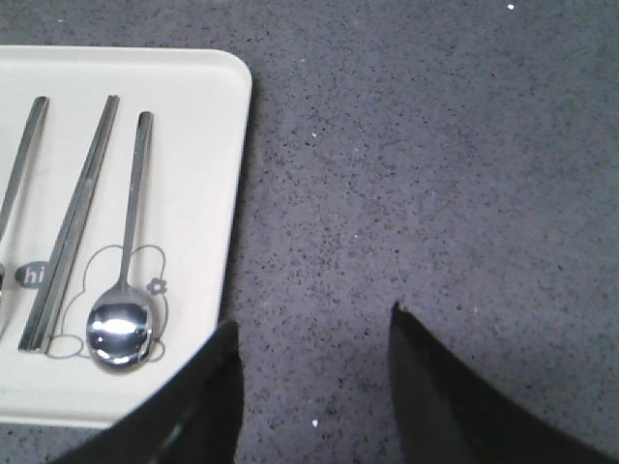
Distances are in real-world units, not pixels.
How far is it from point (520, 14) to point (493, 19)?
23 millimetres

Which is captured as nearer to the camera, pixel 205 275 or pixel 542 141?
pixel 205 275

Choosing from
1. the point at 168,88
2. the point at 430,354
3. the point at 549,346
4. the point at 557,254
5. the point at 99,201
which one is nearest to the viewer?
the point at 430,354

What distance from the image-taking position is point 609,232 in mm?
293

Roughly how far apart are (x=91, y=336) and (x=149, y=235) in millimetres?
68

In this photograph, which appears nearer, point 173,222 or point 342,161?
point 173,222

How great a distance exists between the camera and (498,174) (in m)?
0.315

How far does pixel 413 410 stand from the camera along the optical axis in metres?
0.092

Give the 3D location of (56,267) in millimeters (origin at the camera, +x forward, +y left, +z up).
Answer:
(285, 148, -28)

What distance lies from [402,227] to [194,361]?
223mm

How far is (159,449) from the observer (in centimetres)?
6.5

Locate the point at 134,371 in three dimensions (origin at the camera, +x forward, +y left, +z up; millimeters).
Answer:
(259, 93, -82)

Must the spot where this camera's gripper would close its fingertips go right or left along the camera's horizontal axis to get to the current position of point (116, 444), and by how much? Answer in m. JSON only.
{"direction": "left", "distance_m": 0.029}

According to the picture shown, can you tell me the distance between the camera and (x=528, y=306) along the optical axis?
27.2 centimetres

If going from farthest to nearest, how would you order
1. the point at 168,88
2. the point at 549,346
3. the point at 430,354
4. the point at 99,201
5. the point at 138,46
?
the point at 138,46 > the point at 168,88 > the point at 99,201 > the point at 549,346 > the point at 430,354

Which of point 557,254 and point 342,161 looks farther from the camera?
point 342,161

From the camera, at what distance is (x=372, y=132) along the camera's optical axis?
13.18 inches

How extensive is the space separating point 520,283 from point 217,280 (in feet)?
0.575

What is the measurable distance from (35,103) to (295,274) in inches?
9.11

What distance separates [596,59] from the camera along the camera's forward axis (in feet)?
1.188

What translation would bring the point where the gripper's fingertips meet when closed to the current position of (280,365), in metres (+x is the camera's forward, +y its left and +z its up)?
(0.143, 0.017, -0.047)

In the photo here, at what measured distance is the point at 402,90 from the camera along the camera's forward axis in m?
0.353

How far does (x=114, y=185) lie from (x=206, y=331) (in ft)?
0.408

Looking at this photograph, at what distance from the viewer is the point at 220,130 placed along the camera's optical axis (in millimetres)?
337

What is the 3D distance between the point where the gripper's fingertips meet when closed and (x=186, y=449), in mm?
53

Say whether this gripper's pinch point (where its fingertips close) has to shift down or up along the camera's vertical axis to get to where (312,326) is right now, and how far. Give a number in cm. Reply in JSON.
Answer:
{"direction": "down", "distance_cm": 2.8}

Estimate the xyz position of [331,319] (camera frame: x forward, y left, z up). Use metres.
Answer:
(0.270, -0.014, -0.056)
